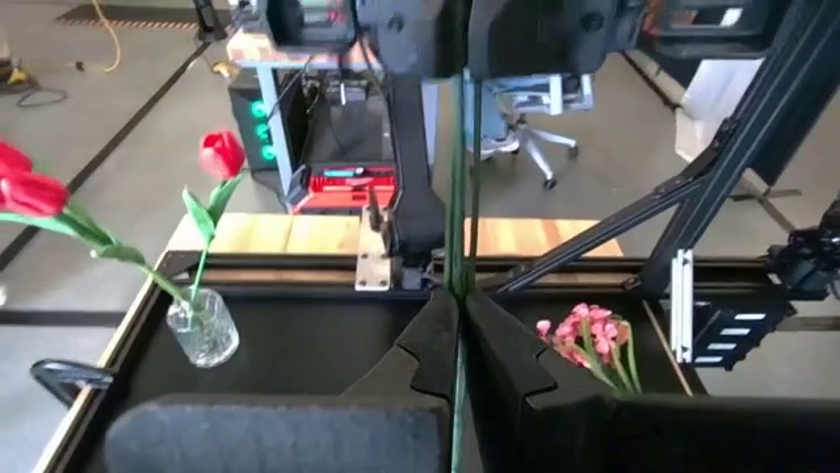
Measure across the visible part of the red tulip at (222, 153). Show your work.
Actual size ~ 4.2 cm
Opposite edges: (222, 132), (222, 179)
Size in the image = 179 - 132 = 47 px
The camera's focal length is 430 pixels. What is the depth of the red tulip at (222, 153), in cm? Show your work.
Depth = focal length * actual size / size in the image = 430 * 4.2 / 47 = 38.4 cm
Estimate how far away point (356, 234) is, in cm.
72.4
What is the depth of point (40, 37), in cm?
354.3
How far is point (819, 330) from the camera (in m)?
1.639
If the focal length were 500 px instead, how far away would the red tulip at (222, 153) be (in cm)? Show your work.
Depth = focal length * actual size / size in the image = 500 * 4.2 / 47 = 44.7 cm
